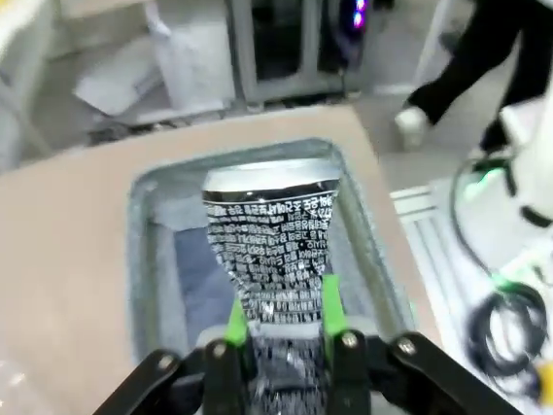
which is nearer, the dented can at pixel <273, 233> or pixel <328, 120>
the dented can at pixel <273, 233>
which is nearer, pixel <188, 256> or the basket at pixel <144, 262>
the basket at pixel <144, 262>
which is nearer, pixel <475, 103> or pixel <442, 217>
pixel <442, 217>
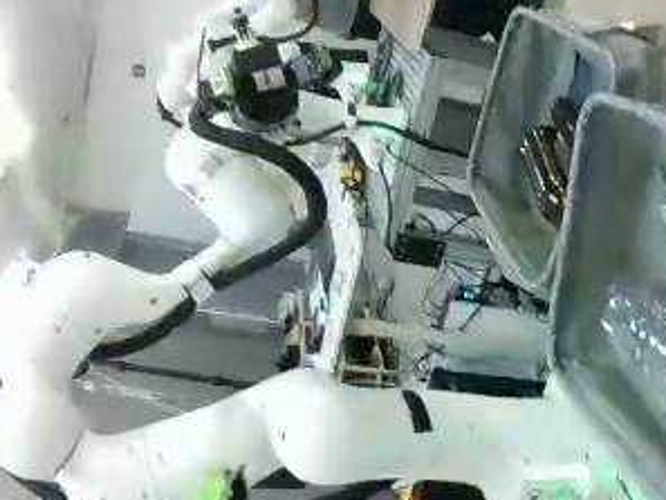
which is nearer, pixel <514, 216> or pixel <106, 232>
pixel <514, 216>
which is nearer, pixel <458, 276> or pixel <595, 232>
pixel <595, 232>
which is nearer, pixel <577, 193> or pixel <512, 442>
pixel <577, 193>
